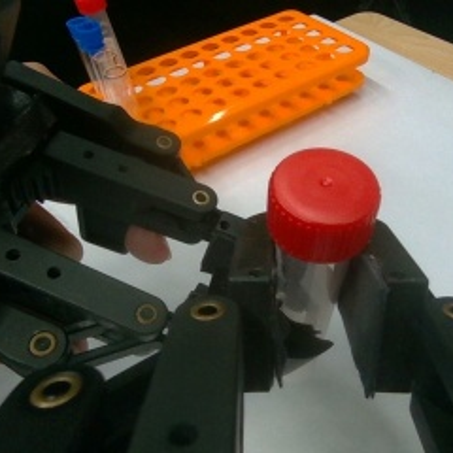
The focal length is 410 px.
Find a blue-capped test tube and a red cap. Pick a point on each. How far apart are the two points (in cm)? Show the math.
Blue-capped test tube: pixel (106, 68), depth ≈ 29.0 cm
Red cap: pixel (323, 197), depth ≈ 7.8 cm
Difference in the image plane ≈ 16.5 cm
Depth difference = 29.0 − 7.8 = 21.2 cm
Distance = √(difference in the image plane² + depth difference²) = √(16.5² + 21.2²) = 26.9 cm
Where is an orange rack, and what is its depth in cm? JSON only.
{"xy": [238, 83], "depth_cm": 34.1}
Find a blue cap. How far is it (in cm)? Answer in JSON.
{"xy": [85, 29], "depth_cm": 27.6}
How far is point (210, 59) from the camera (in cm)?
37.3
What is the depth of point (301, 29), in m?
0.400
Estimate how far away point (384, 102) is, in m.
0.390
